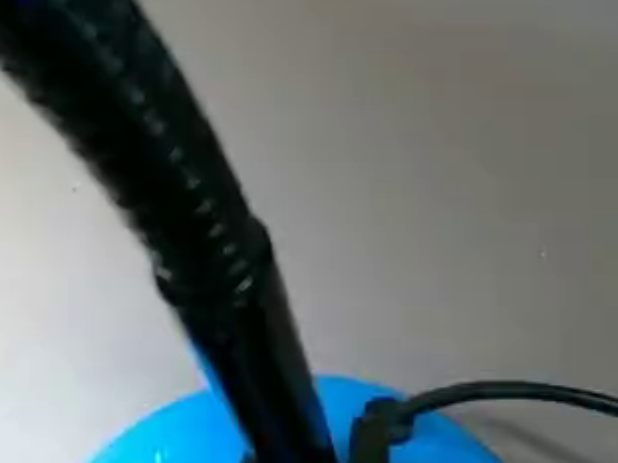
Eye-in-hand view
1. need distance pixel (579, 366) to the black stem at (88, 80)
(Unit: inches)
Around 6.5 in, point to point.
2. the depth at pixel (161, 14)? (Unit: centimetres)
Looks like 29.2 cm.
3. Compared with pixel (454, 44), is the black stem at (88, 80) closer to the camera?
Yes
